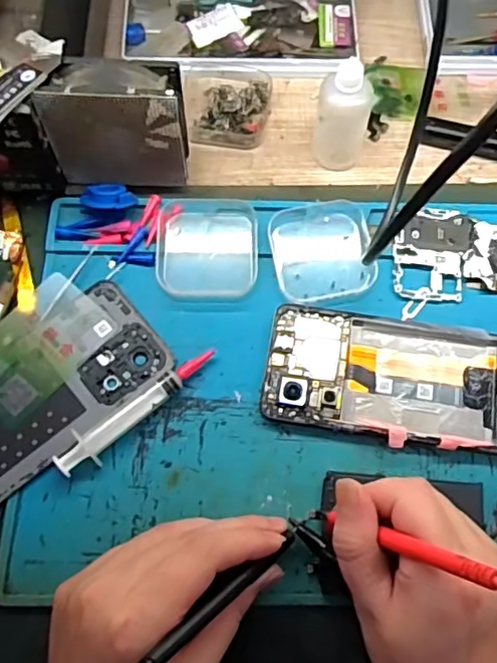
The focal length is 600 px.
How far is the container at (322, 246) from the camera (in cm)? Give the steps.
Edge pixels: (272, 259), (369, 240)
Actual span: about 6.3 cm
Span in pixels = sqrt((369 - 272)^2 + (259 - 240)^2) = 99 px
Distance = focal length * actual span / span in pixels = 600 * 6.3 / 99 = 38.2 cm
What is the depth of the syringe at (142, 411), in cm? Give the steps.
Edge pixels: (69, 476), (196, 356)
Actual span: about 10.0 cm
Span in pixels = sqrt((196 - 69)^2 + (476 - 356)^2) = 175 px
Distance = focal length * actual span / span in pixels = 600 * 10.0 / 175 = 34.3 cm
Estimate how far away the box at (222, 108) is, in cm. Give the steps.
Edge pixels: (185, 106), (270, 106)
Actual span: about 6.0 cm
Span in pixels = 270 - 185 = 85 px
Distance = focal length * actual span / span in pixels = 600 * 6.0 / 85 = 42.4 cm
